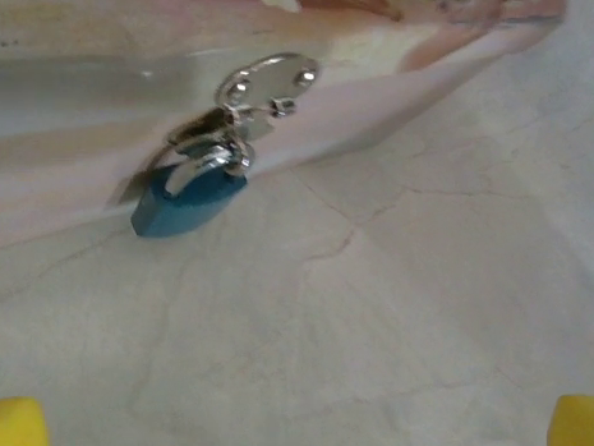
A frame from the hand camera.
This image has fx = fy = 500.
In this picture, how far from the camera is pixel [538, 102]? A rough figure will do.
~0.31 m.

Let me know the depth of pixel [535, 68]. A rough figure will do.
~0.32 m.

Give the pixel coordinates of a silvery hasp.
[262, 86]

Give the pixel coordinates of a glossy pink illustrated tin.
[19, 116]

